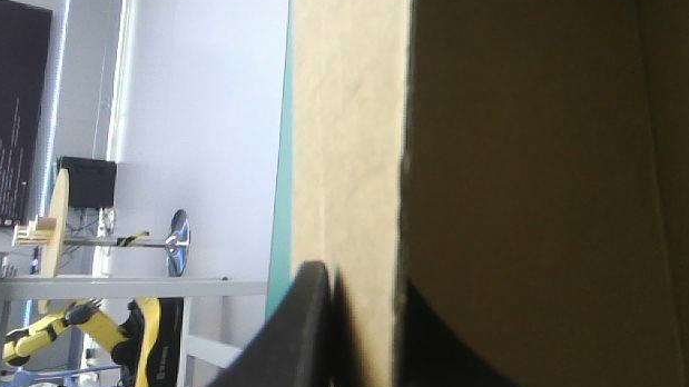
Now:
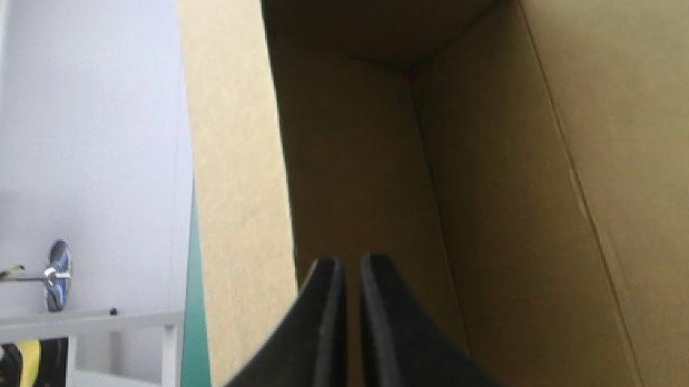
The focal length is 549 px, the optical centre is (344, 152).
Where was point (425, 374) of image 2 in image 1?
on the gripper
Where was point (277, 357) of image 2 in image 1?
on the gripper
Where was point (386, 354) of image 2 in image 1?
on the gripper
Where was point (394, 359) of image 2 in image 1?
on the gripper
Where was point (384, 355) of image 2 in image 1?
on the gripper
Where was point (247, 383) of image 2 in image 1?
on the gripper
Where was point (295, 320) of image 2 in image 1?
on the gripper
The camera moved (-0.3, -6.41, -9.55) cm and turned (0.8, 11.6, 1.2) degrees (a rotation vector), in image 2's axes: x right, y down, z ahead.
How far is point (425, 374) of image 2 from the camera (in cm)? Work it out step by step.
Match in image 1: it moves with the camera, so can't triangulate
Depth by eye ~ 7.3 cm
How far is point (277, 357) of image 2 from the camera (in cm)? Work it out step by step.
Match in image 1: it moves with the camera, so can't triangulate
Depth by eye ~ 7.9 cm
